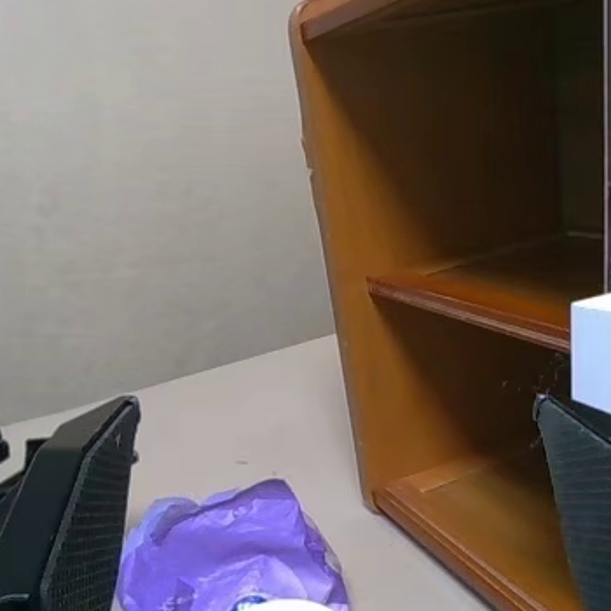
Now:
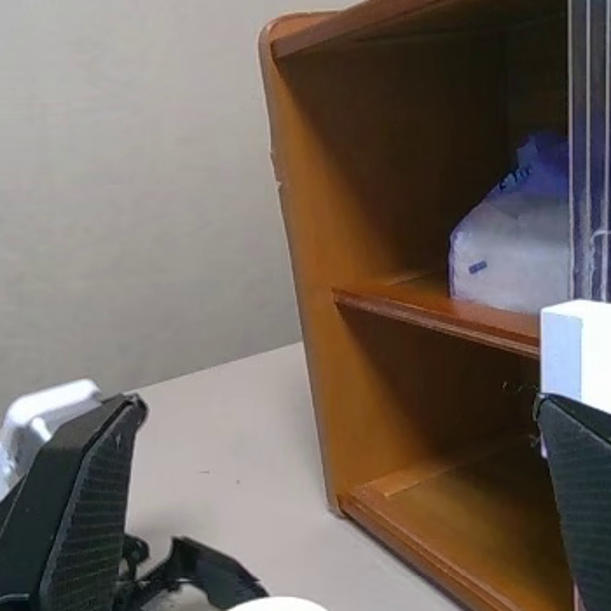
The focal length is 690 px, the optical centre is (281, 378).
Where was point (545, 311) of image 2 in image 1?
[575, 305]
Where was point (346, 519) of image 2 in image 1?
[381, 515]
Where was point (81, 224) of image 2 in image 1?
[129, 213]
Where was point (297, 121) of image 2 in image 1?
[329, 105]
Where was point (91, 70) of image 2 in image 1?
[139, 59]
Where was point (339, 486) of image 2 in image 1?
[373, 481]
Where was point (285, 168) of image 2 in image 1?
[317, 154]
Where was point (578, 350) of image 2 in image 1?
out of view
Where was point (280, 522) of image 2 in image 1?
[313, 516]
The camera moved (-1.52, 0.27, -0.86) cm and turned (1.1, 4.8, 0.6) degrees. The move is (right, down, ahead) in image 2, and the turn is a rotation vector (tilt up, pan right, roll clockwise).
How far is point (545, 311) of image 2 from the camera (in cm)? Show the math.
Same point in image 1: (575, 305)
Lens distortion: small
Without the rotation = (575, 305) rotated by (-1.1, -4.8, -0.6) degrees = (508, 318)
Disparity in x = 508 − 545 = -37 px
Pixels from centre = 508 − 281 = 227 px
Depth = (focal length × move right − pixels from centre × move ahead) ÷ disparity = (690 × (-1.52) − 227 × (-0.86)) ÷ (-37) = (-1048.8 − (-195.22)) ÷ (-37) = -853.58 ÷ (-37) = 23.1 cm
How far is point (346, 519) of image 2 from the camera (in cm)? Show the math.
Same point in image 1: (381, 515)
Lens distortion: small
Without the rotation = (381, 515) rotated by (-1.1, -4.8, -0.6) degrees = (324, 527)
Disparity in x = 324 − 346 = -22 px
Pixels from centre = 324 − 281 = 43 px
Depth = (focal length × move right − pixels from centre × move ahead) ÷ disparity = (690 × (-1.52) − 43 × (-0.86)) ÷ (-22) = (-1048.8 − (-36.98)) ÷ (-22) = -1011.82 ÷ (-22) = 46.0 cm
